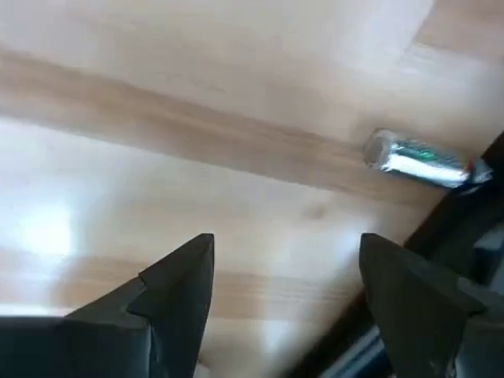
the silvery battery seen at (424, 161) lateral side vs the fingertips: right
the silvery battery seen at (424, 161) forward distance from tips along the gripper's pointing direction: 1.9 centimetres
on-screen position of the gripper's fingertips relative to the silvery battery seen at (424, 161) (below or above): below
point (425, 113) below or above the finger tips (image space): above
